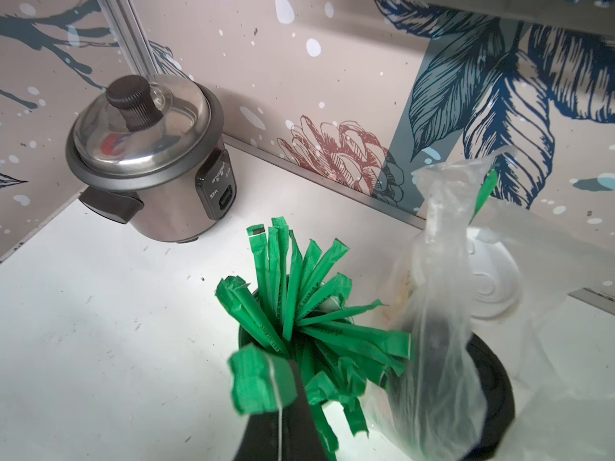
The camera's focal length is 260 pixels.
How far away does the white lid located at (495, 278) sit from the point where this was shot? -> Depth: 21.9cm.
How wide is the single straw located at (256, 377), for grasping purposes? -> I'd estimate 1.9cm.
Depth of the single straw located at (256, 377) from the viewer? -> That's 7.8cm.
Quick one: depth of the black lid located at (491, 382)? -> Its depth is about 18.3cm.
